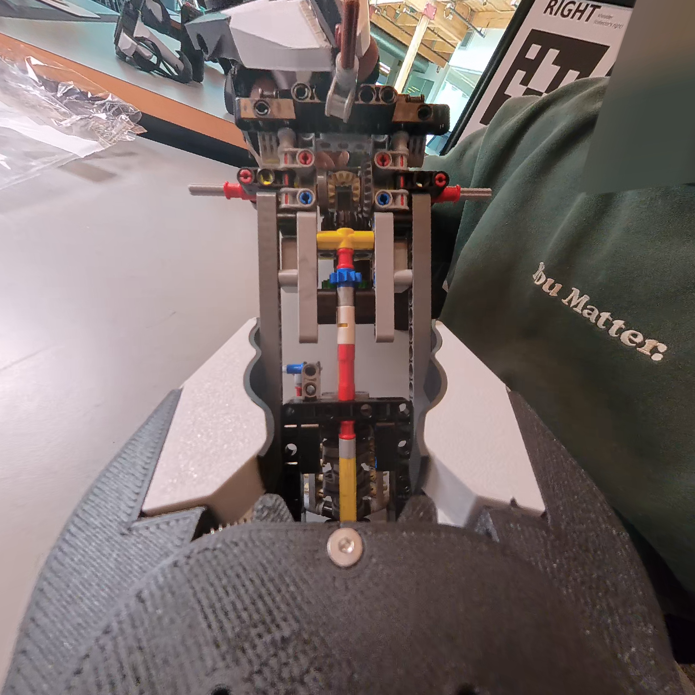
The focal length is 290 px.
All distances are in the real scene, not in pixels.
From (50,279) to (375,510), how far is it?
0.277 meters

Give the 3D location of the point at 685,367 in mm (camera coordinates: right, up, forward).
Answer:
(214, -12, 184)

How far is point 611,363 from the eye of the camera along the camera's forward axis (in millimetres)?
215

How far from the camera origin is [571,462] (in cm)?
6.9

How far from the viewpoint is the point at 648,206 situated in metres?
0.210

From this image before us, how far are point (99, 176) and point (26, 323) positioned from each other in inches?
10.11

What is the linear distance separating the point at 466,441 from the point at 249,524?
0.174 ft

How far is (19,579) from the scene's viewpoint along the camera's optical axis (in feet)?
0.373

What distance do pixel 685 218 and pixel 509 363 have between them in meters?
0.149

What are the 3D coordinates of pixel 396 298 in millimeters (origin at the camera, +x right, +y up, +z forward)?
(32, 31, 189)

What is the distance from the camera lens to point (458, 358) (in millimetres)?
103

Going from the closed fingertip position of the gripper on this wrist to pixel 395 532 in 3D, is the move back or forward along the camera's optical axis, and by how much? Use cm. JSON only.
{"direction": "back", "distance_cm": 10.0}

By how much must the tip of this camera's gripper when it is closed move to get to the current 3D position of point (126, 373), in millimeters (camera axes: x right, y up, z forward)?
(-142, -31, 35)

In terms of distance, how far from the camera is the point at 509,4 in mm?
4223

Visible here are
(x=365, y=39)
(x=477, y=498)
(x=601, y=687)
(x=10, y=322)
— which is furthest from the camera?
(x=10, y=322)

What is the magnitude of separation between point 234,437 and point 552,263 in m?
0.294

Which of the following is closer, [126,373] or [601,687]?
[601,687]

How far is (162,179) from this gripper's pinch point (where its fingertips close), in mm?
412

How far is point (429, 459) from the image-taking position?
70 millimetres

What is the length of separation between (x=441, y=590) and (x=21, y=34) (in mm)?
743

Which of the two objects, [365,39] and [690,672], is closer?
[365,39]

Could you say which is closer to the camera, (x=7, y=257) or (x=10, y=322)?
(x=10, y=322)

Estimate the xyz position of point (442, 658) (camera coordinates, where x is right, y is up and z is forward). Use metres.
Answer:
(0.013, -0.042, 0.039)

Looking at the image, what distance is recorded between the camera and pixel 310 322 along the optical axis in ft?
0.395

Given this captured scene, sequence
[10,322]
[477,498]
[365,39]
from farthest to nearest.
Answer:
1. [10,322]
2. [365,39]
3. [477,498]

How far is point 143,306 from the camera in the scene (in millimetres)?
232

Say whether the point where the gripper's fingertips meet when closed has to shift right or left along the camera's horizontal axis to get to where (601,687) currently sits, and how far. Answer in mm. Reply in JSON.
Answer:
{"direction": "right", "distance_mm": 32}
